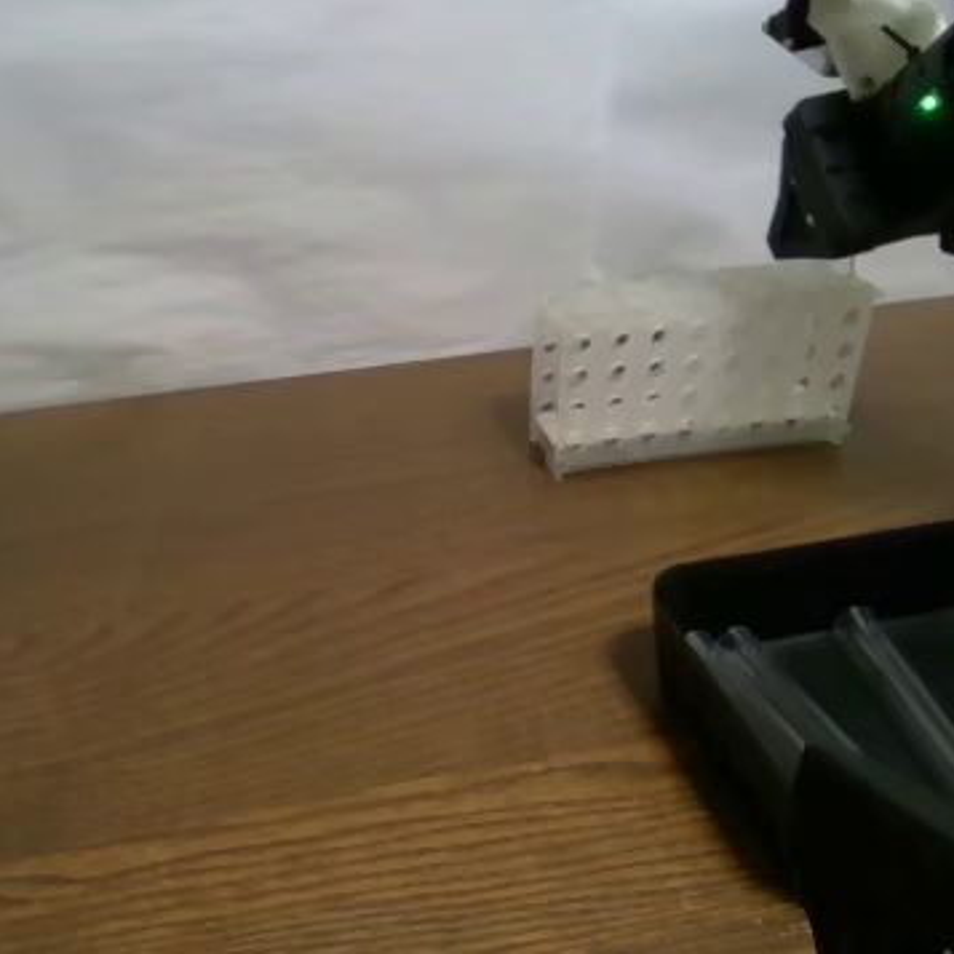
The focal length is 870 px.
Measured from the fingertips, the white perforated rack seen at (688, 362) is 0.43 meters away.
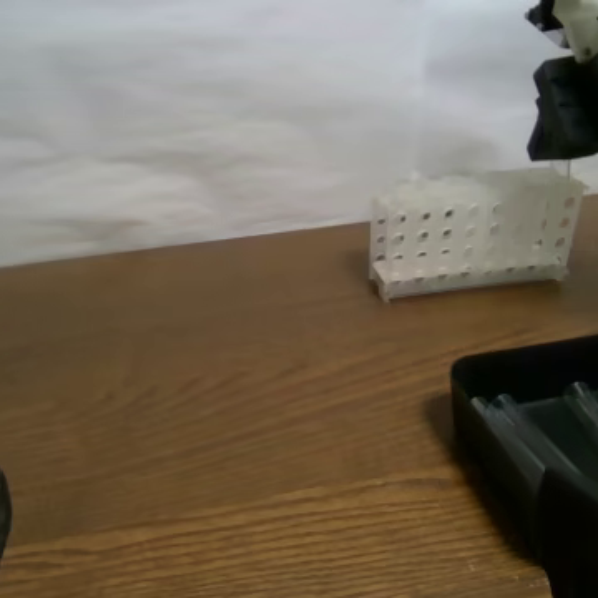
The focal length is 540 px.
Measured from the fingertips, the white perforated rack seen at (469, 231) is 0.43 meters away.
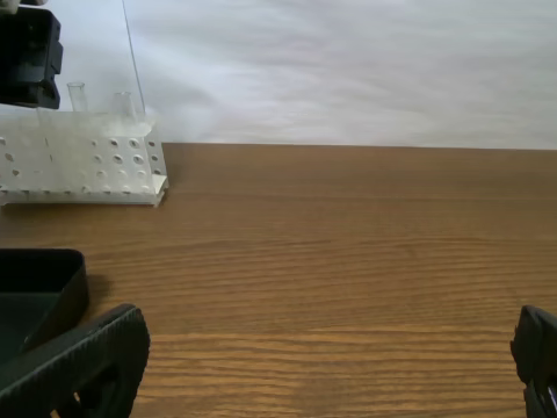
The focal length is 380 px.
Measured from the fingertips, the black tray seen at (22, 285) is 0.33 meters away.
